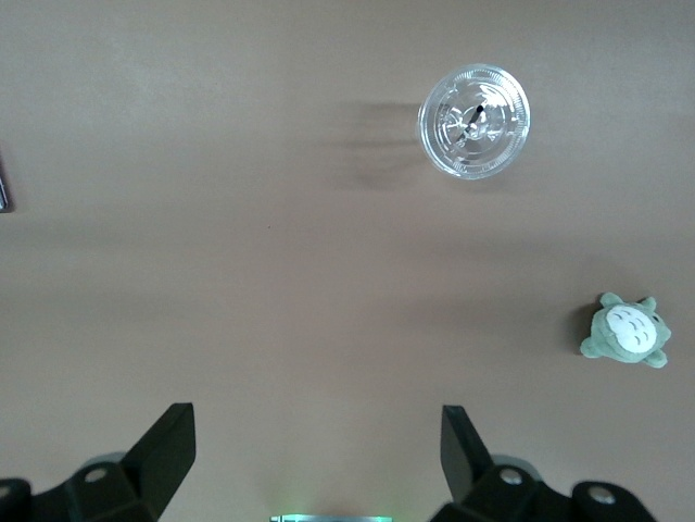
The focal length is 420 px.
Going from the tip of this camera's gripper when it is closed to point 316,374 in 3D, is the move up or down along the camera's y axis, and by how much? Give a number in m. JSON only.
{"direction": "down", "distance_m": 0.099}

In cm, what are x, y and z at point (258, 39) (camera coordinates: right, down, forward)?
(-10.4, -25.5, 47.8)

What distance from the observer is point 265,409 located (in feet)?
2.009

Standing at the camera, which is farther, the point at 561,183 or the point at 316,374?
the point at 316,374

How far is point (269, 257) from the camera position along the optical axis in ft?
1.801

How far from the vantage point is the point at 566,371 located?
60.5 cm

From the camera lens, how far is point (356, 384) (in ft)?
1.982

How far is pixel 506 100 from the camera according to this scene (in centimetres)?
36.6

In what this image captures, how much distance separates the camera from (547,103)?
50.4cm

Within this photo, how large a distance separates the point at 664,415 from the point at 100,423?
0.843 meters

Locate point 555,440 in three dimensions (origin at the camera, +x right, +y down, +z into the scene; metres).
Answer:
(0.314, 0.273, 0.638)

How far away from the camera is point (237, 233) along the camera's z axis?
1.769 ft

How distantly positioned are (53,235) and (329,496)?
1.795 ft

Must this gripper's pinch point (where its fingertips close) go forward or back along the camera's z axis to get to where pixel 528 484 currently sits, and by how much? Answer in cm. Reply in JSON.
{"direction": "back", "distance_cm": 6.3}

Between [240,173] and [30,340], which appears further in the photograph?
[30,340]

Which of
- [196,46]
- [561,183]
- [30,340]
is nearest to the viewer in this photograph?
[196,46]

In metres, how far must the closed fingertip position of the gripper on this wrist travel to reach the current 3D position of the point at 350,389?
0.459

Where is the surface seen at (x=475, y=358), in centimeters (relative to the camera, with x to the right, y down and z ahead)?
(17.7, 13.6, 59.6)

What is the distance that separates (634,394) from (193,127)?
0.717m

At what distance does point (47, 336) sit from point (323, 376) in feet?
1.261

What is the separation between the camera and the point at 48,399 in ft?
1.967

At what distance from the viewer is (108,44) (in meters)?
0.476

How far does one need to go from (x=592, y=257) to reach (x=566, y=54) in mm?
256

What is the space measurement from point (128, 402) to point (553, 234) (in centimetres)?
63.7

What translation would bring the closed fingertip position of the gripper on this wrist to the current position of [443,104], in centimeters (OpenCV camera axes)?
(9.4, -20.0, 20.8)

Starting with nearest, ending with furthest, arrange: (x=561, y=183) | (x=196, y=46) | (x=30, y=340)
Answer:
1. (x=196, y=46)
2. (x=561, y=183)
3. (x=30, y=340)
